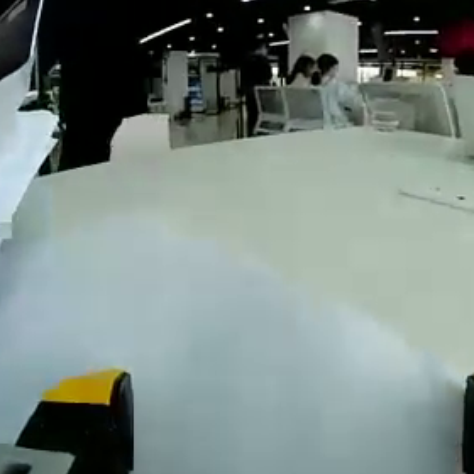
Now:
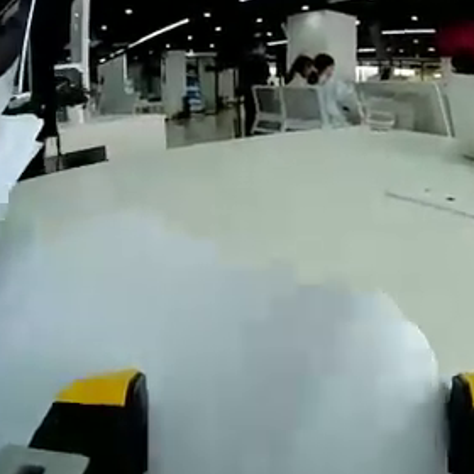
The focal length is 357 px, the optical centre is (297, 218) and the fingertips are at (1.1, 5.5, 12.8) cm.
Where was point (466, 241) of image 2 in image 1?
[473, 240]
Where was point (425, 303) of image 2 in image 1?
[434, 303]
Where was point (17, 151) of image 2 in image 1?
[32, 147]
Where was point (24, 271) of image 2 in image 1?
[30, 272]
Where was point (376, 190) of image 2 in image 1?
[382, 190]
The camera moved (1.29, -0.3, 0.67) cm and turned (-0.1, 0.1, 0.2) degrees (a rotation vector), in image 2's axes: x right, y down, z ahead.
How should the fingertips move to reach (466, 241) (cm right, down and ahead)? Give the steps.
Same point in image 1: (473, 240)
Lens distortion: too large to triangulate
Depth by eye ≈ 24.5 cm
Right of the camera ≈ 12.6 cm
Down from the camera ≈ 1.7 cm
From the fingertips = (right, down, depth) - fingertips = (12.6, 1.7, 24.5) - (1.1, 5.5, 12.8) = (11.5, -3.8, 11.7) cm
If I closed now, would that point be between the fingertips? no
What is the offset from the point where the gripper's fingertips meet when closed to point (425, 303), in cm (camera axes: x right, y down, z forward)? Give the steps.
Same point in image 1: (434, 303)
Lens distortion: too large to triangulate
Depth by eye ≈ 17.2 cm
Right of the camera ≈ 6.6 cm
Down from the camera ≈ 4.4 cm
From the fingertips = (right, down, depth) - fingertips = (6.6, 4.4, 17.2) - (1.1, 5.5, 12.8) = (5.5, -1.1, 4.4) cm
If I closed now, would that point be between the fingertips? no
